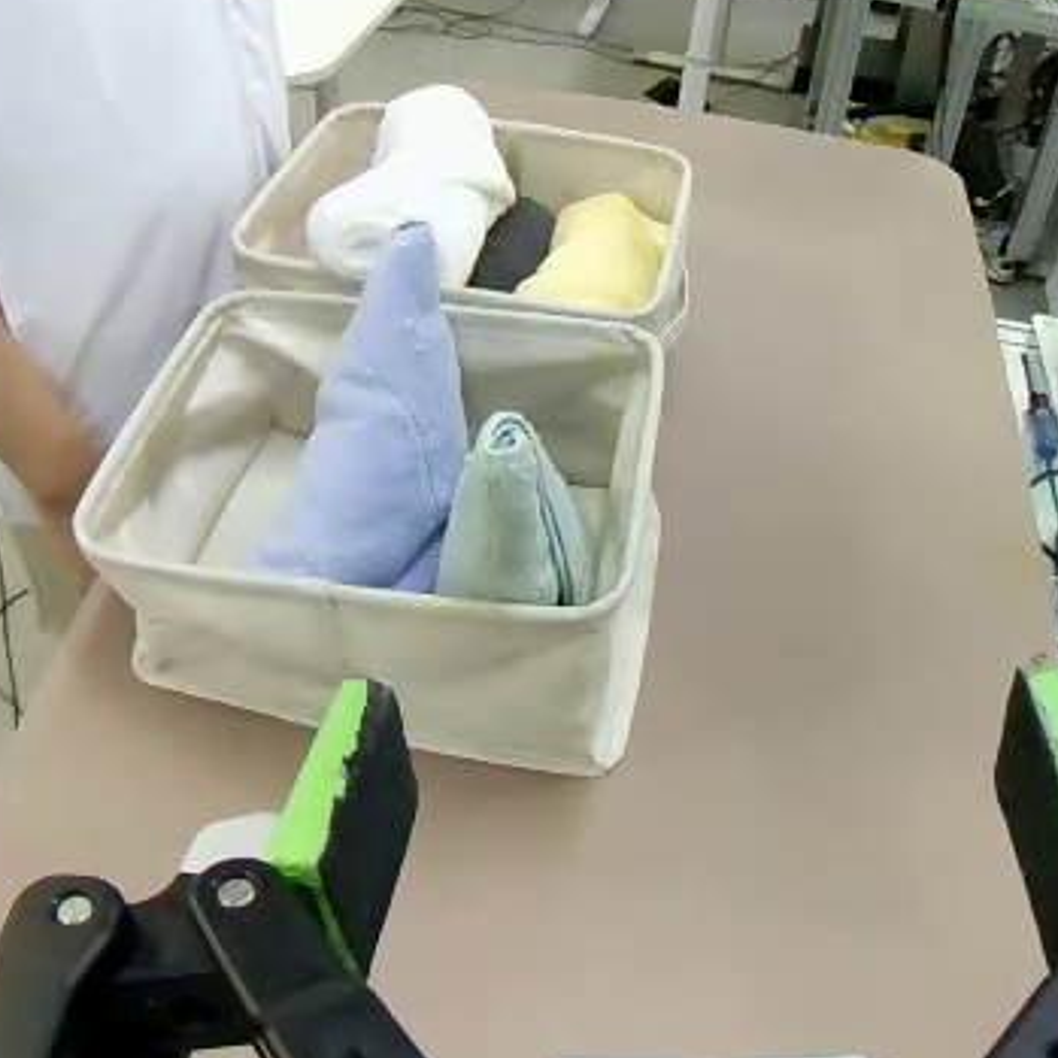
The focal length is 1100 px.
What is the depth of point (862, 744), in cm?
59.8
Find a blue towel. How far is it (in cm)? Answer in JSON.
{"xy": [362, 525], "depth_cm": 53.3}
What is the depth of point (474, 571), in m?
0.50
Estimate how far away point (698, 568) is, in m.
0.68
